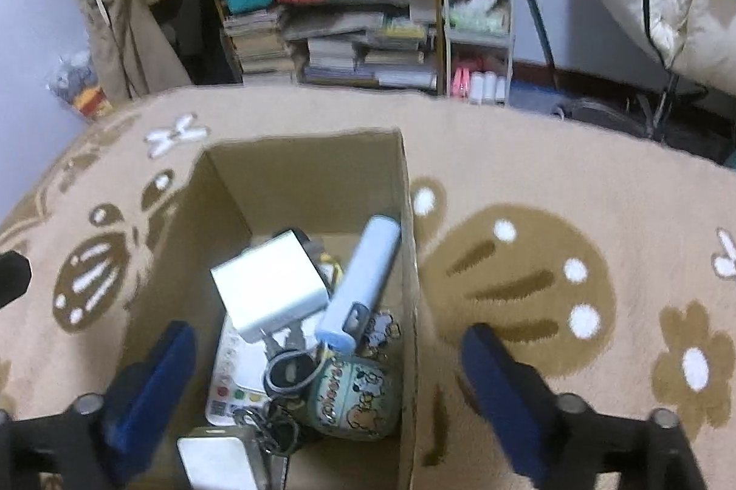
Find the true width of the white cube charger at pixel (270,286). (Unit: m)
around 0.062m
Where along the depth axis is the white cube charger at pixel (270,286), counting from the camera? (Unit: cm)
around 23.0cm
